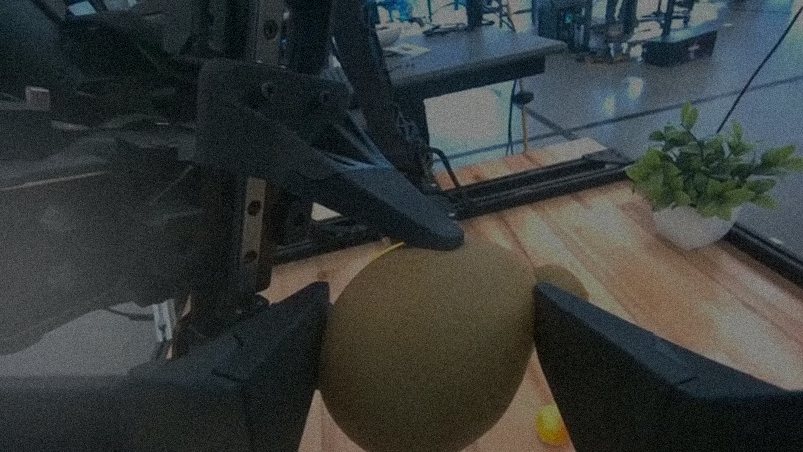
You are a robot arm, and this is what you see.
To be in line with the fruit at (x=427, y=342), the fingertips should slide 0.4 cm left.
